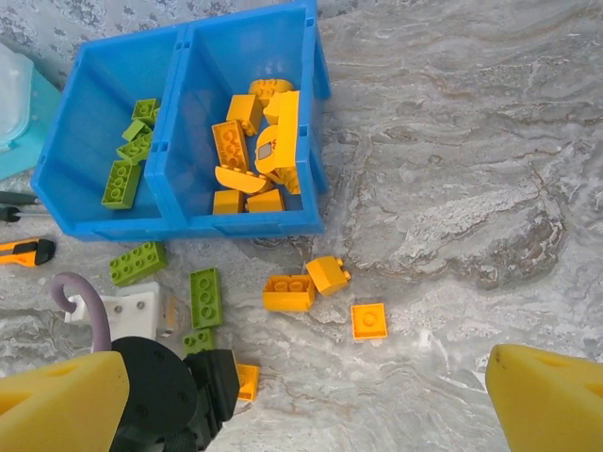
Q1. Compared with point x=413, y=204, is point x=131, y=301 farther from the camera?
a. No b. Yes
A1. a

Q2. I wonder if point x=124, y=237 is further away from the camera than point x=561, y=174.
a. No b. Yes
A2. b

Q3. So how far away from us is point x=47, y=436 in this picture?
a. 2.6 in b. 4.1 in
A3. a

